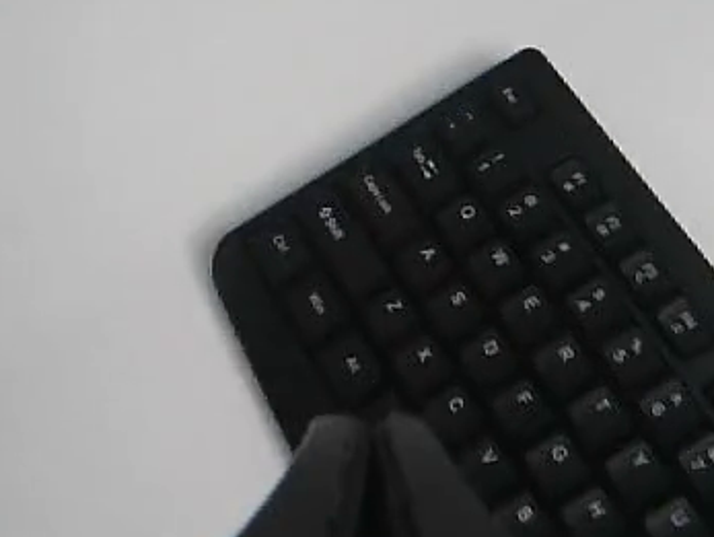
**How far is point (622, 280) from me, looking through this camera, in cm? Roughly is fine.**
32

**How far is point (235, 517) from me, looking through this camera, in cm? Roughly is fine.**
33

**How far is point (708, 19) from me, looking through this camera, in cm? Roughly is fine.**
36

